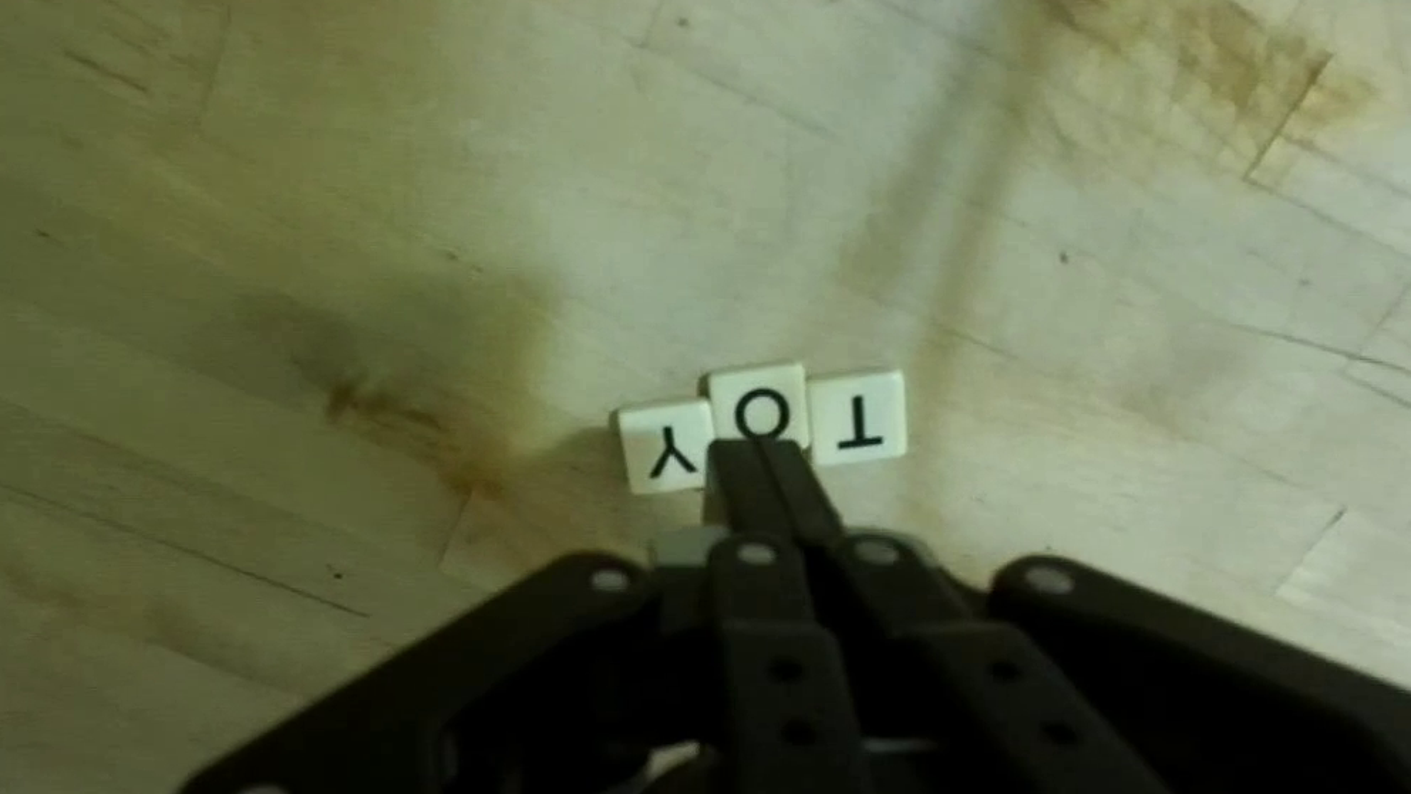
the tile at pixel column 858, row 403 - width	19 mm
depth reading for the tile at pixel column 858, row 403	209 mm
